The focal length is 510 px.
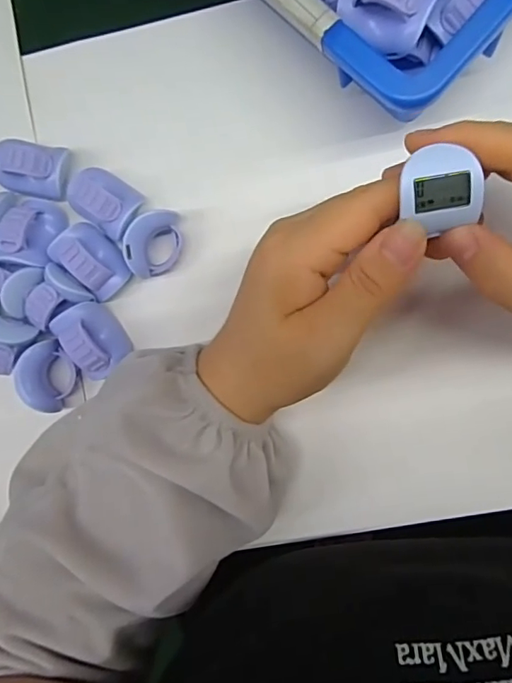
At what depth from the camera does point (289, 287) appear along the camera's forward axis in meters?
0.197

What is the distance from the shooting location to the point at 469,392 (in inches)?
10.91

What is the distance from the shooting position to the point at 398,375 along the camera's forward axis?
28.5 cm

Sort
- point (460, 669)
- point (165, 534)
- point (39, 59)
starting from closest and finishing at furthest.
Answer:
point (460, 669)
point (165, 534)
point (39, 59)

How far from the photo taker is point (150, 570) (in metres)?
0.234

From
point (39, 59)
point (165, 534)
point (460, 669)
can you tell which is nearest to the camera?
point (460, 669)

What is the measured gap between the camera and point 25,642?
9.66 inches

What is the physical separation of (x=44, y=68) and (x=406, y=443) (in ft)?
1.016

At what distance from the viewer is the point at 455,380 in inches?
10.99

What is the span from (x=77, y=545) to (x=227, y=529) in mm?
69

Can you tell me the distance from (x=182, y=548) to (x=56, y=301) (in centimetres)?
14.3

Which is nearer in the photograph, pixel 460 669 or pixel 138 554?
pixel 460 669

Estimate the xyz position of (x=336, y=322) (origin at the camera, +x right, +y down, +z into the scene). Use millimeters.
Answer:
(30, -7, 189)

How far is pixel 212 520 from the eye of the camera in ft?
0.761

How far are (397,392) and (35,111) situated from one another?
270 millimetres

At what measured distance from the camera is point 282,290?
0.648 ft

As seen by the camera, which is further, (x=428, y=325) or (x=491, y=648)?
(x=428, y=325)

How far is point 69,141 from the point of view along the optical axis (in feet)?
1.047

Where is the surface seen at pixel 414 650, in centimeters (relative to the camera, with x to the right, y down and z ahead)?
(6.1, 11.8, 19.8)

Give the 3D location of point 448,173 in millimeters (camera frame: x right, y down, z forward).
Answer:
(69, -60, 176)

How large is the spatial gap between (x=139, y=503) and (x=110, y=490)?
0.018 m

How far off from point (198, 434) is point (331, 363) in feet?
0.227

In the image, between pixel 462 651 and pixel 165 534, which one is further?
pixel 165 534
